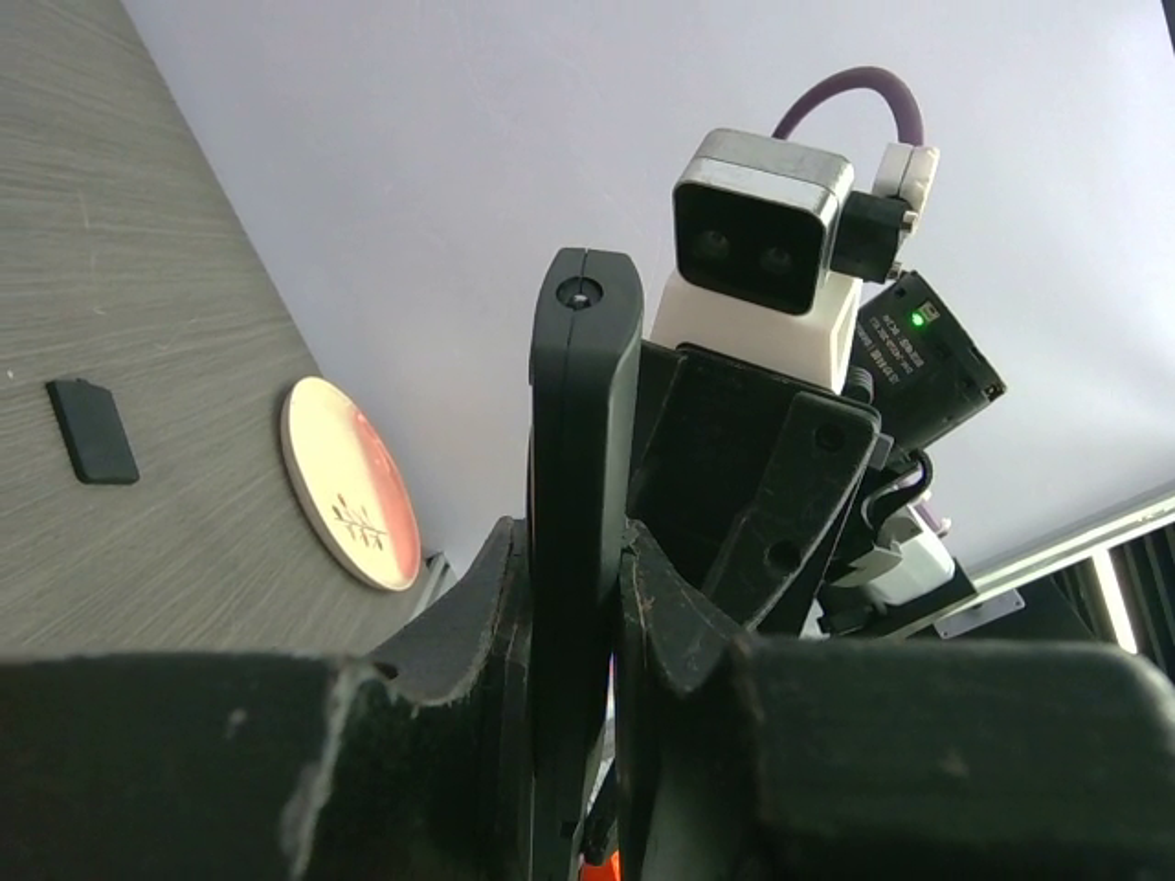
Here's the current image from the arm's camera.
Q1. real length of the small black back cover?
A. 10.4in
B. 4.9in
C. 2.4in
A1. C

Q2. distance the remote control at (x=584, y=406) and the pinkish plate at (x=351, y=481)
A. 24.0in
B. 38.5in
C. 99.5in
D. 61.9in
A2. A

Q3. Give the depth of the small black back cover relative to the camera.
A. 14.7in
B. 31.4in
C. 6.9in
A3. A

